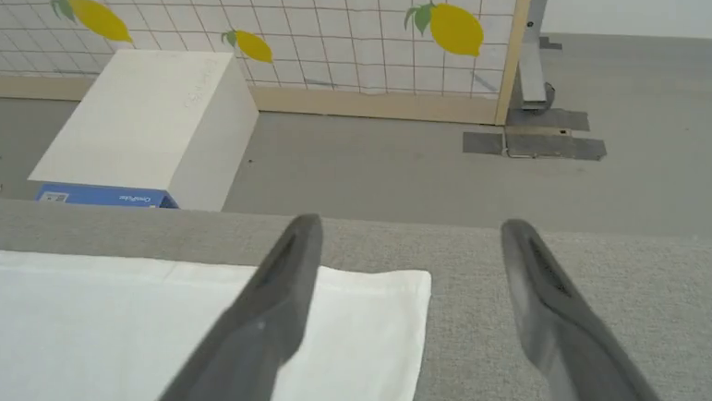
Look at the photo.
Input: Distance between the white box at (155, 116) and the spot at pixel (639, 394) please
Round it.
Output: Roughly 77 cm.
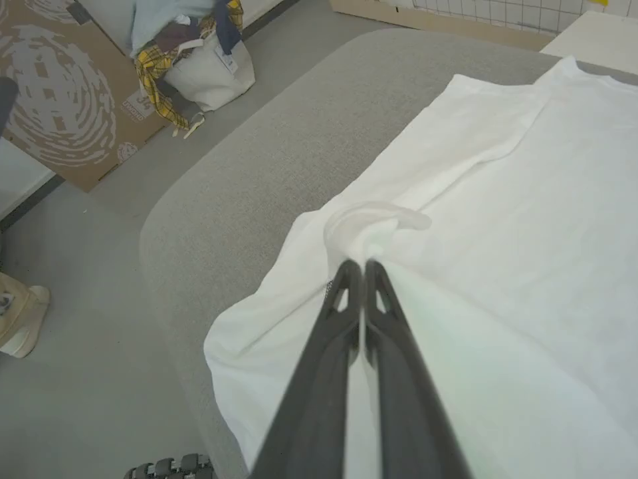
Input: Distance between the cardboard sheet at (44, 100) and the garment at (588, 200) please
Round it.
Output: Roughly 164 cm.
